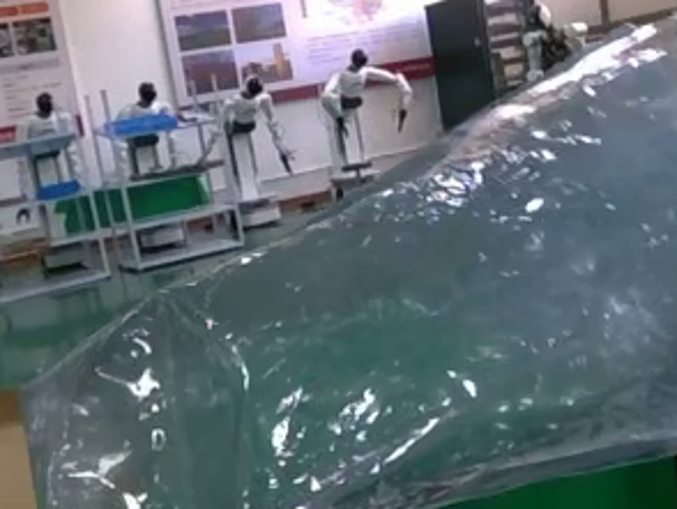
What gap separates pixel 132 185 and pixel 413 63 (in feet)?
12.764

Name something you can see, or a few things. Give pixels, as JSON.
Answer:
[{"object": "bag", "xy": [473, 337]}]

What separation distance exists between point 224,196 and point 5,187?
6.215 ft

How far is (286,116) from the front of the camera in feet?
29.552

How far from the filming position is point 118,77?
839.9 cm

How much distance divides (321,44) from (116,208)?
3226 millimetres

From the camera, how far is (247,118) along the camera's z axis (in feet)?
26.047

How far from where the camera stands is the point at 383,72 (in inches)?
344.91

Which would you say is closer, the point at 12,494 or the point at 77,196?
the point at 12,494

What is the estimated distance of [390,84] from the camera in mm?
9177

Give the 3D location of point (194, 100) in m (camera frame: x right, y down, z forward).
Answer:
(-1.390, -1.482, 8.591)

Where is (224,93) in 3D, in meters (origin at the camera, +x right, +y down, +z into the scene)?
(-1.121, -1.568, 8.748)

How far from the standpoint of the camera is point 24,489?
0.937m

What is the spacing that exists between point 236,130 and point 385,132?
1.959 metres

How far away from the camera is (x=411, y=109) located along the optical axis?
9.490 meters

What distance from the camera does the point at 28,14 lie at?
7990 mm
